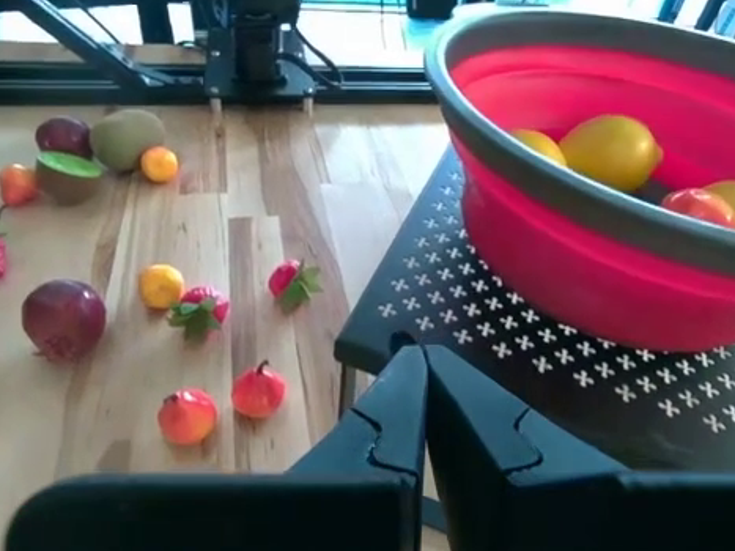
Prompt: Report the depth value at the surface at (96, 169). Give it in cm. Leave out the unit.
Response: 45.1

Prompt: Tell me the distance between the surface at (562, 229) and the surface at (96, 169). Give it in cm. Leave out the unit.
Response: 42.6

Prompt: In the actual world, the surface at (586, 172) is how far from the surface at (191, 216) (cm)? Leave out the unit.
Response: 33.2

